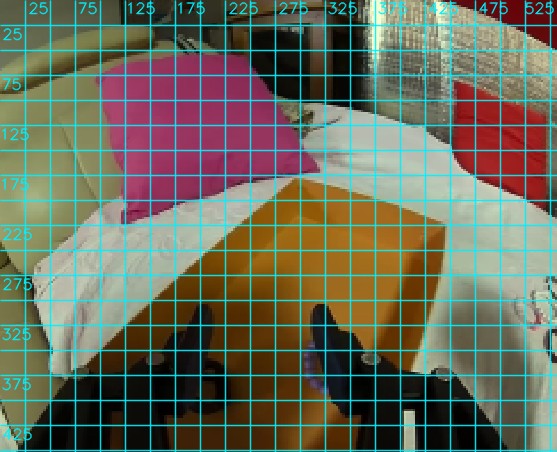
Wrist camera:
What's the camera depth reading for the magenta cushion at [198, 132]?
Approx. 16.0 inches

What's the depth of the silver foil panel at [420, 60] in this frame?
Approx. 28.3 inches

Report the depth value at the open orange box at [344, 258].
Approx. 11.6 inches

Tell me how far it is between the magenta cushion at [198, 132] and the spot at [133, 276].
Approx. 10.2 inches

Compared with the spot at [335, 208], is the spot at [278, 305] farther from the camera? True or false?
False

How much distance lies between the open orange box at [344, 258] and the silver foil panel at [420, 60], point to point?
Approx. 36.3 inches

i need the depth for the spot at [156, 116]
Approx. 15.0 inches

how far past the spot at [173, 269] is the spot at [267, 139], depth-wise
Approx. 6.8 inches

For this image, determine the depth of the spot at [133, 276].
Approx. 11.4 inches

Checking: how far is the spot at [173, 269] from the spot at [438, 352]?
Approx. 12.4 inches

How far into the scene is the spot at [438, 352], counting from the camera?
Approx. 7.6 inches

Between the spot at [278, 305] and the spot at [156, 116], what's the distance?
Approx. 14.4 inches

